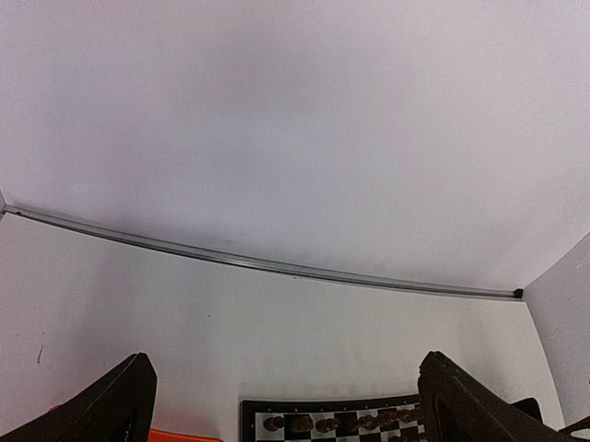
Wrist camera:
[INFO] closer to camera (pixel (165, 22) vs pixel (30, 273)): pixel (165, 22)
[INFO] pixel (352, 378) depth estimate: 37.8 cm
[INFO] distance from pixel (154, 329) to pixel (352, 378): 26.6 cm
